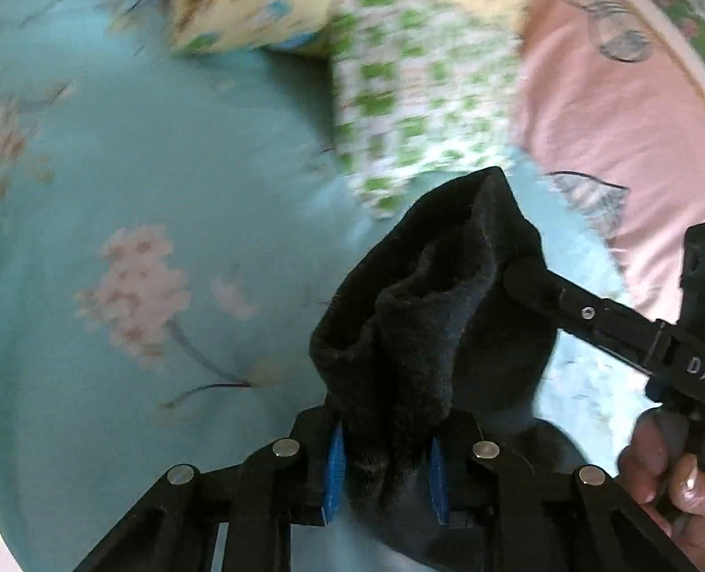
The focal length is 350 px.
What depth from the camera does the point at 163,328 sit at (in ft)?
0.488

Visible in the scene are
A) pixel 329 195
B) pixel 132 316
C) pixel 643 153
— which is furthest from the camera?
pixel 643 153

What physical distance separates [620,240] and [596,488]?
63.9 centimetres

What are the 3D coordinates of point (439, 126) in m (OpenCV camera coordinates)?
(0.079, -0.150, 0.301)

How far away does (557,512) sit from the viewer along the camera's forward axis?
0.203 ft

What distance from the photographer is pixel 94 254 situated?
136 mm

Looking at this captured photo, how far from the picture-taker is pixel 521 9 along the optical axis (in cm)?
38.3

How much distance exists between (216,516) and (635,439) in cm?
18.1

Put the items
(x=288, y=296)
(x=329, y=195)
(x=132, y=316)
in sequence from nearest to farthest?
(x=132, y=316) → (x=288, y=296) → (x=329, y=195)

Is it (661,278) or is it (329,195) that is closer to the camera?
(329,195)

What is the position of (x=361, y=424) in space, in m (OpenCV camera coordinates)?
(0.002, 0.039, 0.095)

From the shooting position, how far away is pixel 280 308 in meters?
0.193

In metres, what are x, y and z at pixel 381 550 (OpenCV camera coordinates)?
(0.012, 0.139, 0.147)

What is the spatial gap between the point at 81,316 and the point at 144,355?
36 mm

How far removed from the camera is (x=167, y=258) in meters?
0.164

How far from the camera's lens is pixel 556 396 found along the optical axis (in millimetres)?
313

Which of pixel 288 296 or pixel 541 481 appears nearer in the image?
pixel 541 481

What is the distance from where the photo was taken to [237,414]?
151 millimetres

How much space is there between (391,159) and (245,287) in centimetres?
17.6

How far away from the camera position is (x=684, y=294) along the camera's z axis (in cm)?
13.0

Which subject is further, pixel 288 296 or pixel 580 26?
pixel 580 26

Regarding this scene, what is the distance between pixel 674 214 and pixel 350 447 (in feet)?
2.222

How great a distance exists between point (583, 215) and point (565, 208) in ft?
0.187
